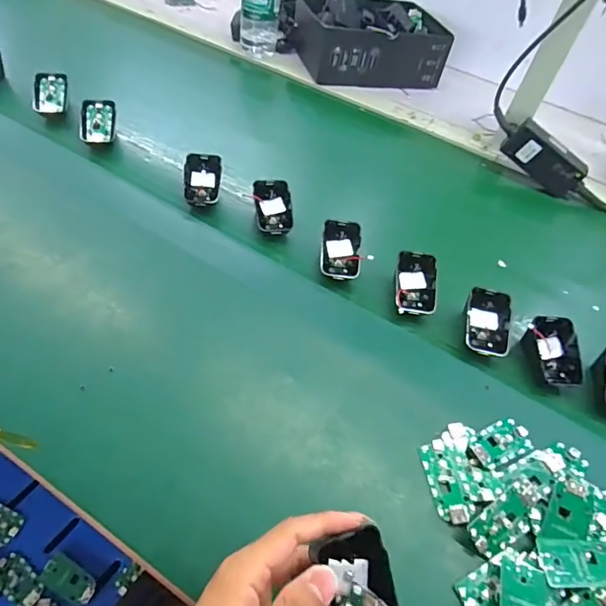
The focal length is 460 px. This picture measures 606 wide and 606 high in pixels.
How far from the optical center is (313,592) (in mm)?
250

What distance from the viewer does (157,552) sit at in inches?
12.99

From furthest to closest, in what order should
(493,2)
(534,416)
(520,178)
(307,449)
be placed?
(493,2)
(520,178)
(534,416)
(307,449)

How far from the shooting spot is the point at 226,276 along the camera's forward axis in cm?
49.5

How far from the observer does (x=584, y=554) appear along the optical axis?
1.138 feet

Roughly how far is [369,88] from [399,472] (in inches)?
26.95

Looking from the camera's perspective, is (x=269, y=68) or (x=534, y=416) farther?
(x=269, y=68)

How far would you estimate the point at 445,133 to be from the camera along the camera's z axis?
74.4 cm

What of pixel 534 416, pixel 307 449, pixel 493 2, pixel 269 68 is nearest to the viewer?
pixel 307 449

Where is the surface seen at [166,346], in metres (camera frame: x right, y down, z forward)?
(-0.132, 0.042, 0.437)

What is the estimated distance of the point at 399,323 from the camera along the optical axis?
19.46 inches

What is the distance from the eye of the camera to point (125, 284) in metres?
0.464

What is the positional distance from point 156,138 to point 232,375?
392mm

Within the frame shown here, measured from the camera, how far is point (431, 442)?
15.73 inches

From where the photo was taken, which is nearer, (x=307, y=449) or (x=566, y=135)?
(x=307, y=449)

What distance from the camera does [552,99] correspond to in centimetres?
91.0

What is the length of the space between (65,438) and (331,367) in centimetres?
23.8

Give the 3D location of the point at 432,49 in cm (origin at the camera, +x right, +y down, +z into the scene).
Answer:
(22.2, -43.7, 78.8)

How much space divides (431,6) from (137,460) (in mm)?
995

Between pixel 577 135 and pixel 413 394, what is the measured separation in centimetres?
68.5

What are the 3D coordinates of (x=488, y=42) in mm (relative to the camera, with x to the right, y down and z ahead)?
(366, -514, 904)

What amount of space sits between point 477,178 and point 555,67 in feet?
0.581

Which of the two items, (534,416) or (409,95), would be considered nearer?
(534,416)
